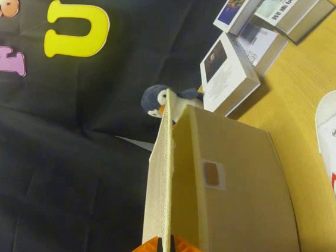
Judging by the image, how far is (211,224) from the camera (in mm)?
162

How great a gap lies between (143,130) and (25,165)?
2.336 ft

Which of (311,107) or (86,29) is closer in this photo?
(311,107)

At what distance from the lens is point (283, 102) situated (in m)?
0.33

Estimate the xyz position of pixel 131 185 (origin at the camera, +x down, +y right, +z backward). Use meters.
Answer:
(0.360, -0.195, -0.980)

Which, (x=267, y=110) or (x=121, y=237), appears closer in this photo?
(x=267, y=110)

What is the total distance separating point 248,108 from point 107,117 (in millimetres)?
845

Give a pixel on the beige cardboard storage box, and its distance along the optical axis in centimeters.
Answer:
[249,201], 20.1 centimeters

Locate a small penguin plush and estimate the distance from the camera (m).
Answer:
[160, 100], 0.526 m

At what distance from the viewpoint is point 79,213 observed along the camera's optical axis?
0.76 m

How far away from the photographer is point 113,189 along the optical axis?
0.93 metres

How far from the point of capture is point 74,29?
67.2 centimetres

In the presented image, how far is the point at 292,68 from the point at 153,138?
979 mm

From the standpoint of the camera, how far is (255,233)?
17.0 cm

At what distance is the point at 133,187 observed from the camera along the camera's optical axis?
3.191ft

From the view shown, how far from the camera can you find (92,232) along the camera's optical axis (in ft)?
2.35

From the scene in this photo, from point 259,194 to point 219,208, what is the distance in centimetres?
7.3

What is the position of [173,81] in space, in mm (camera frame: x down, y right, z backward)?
(-238, 25, -887)
